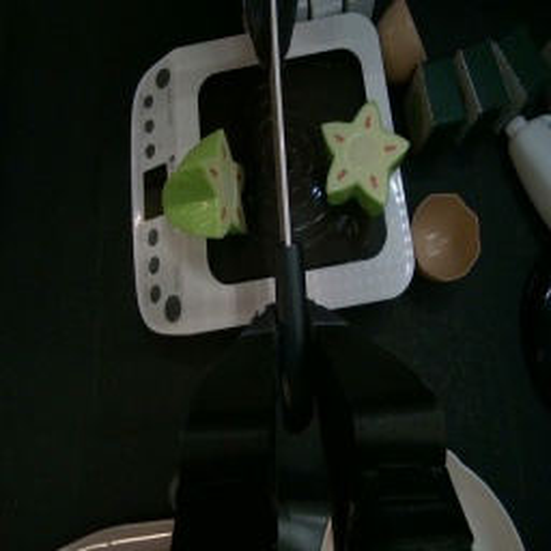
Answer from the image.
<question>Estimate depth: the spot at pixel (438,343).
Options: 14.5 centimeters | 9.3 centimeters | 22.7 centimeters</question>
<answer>22.7 centimeters</answer>
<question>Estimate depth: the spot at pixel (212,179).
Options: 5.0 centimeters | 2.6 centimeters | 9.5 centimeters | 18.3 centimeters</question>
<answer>18.3 centimeters</answer>
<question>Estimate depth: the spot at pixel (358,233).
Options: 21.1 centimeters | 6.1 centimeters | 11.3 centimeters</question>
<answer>21.1 centimeters</answer>
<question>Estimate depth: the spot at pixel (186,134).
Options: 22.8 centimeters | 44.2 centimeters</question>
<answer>22.8 centimeters</answer>
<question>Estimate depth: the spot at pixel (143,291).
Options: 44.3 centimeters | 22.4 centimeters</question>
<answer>22.4 centimeters</answer>
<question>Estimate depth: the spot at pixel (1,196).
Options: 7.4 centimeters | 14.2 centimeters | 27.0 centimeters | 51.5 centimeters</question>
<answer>27.0 centimeters</answer>
